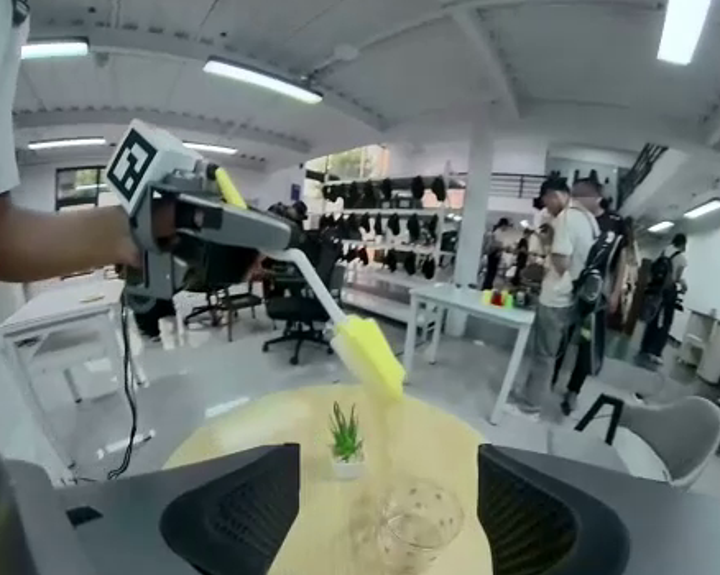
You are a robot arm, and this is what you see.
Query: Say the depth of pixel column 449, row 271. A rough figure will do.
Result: Maybe 10 ft.
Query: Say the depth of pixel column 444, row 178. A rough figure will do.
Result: Maybe 8 ft.
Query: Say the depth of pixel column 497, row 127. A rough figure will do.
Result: Maybe 8 ft.
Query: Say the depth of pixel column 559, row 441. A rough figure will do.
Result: Maybe 2 ft.
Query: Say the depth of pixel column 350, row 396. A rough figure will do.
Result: Maybe 2 ft.
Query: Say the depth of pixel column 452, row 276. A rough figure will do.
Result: Maybe 10 ft.
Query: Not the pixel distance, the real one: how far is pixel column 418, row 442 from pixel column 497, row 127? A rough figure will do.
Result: Approximately 11 ft.
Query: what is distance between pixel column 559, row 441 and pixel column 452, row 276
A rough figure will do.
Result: The distance is about 8 ft.
